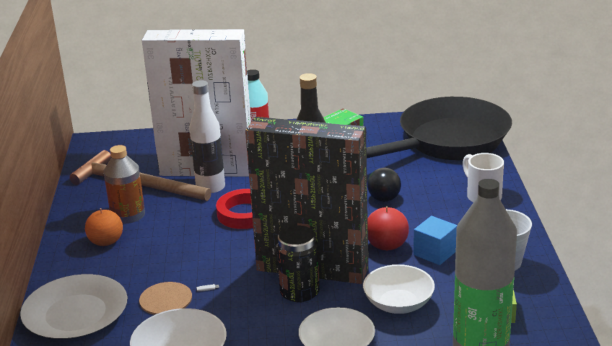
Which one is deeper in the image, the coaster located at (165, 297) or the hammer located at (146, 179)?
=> The hammer
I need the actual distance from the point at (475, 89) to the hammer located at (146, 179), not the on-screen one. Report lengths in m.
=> 2.75 m
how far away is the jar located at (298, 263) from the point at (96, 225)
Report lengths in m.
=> 0.42 m
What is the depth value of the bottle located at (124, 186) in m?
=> 1.99 m
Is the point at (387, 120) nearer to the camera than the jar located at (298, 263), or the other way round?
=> The jar located at (298, 263)
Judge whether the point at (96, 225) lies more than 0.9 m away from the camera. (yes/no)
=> Yes
